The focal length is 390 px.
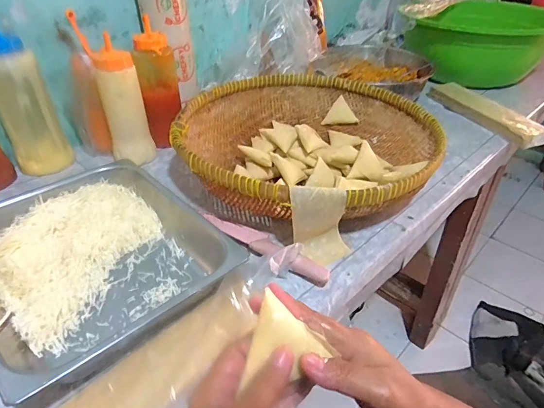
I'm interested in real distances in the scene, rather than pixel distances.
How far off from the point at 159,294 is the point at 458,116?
782mm

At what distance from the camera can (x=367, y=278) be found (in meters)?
0.523

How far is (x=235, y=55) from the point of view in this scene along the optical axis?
0.962m

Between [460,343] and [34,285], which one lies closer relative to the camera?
[34,285]

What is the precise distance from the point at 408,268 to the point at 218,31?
0.940 metres

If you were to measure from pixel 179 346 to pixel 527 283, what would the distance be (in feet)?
5.520

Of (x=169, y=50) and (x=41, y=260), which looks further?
(x=169, y=50)

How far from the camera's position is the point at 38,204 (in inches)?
21.14

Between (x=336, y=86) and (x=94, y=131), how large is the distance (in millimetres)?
489

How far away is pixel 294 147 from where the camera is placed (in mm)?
730

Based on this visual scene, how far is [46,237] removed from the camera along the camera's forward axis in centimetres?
50.0

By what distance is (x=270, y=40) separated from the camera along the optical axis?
2.700 ft

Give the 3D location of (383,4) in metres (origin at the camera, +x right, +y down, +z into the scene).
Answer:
(0.390, -0.696, 1.358)

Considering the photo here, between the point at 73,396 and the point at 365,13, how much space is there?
1.370 metres

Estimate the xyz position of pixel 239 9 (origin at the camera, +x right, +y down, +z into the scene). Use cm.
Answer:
(-7.6, -46.9, 95.4)

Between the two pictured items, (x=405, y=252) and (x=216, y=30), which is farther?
(x=216, y=30)

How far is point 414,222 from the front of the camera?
0.603 m

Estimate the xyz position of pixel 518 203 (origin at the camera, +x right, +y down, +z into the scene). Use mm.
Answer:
(1209, -3, 1863)

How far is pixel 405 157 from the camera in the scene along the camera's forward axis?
2.307ft

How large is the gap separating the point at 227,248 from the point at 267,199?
0.278 ft

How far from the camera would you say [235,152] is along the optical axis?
2.423 feet

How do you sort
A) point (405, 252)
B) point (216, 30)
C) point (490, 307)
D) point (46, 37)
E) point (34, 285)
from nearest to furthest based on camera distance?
point (34, 285)
point (405, 252)
point (46, 37)
point (216, 30)
point (490, 307)

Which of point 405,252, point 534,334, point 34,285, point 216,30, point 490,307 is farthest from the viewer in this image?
point 490,307
